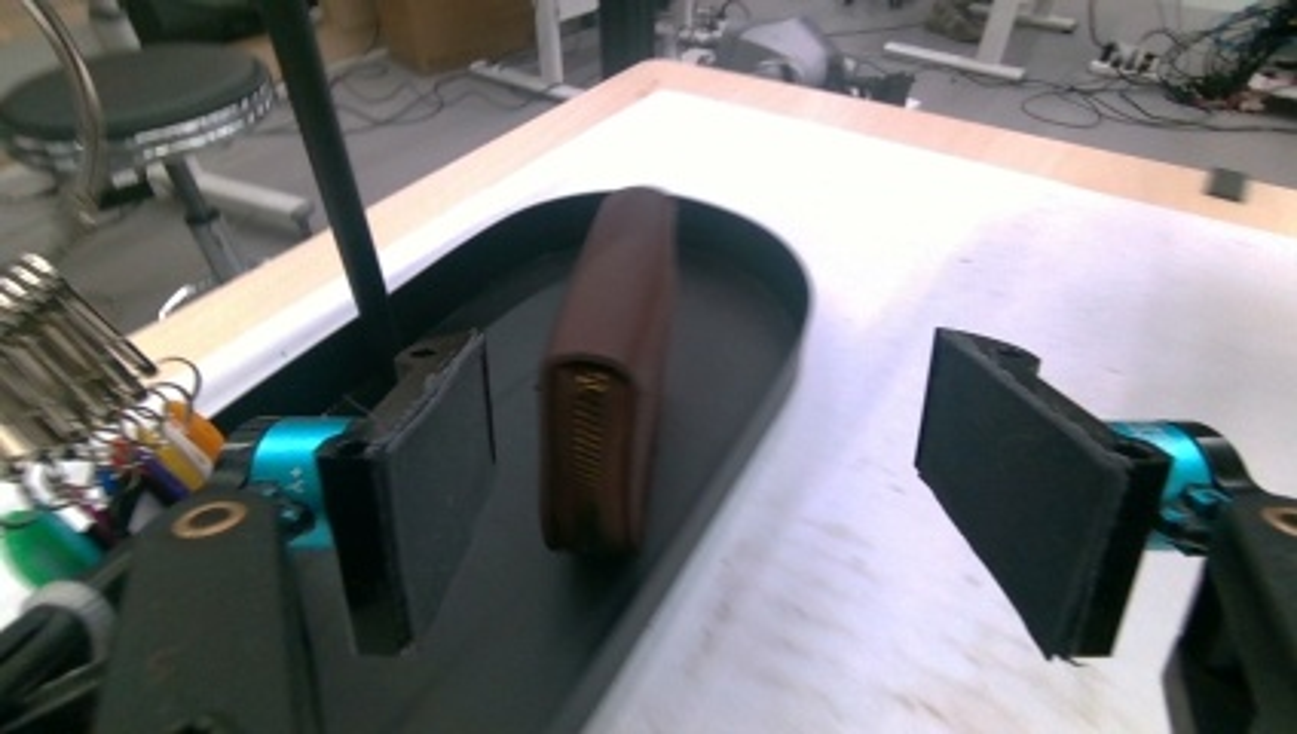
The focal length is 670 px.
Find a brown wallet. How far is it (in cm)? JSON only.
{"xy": [607, 356], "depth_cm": 15.6}
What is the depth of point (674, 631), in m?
0.196
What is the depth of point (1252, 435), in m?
0.254
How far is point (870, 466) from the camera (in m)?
0.242
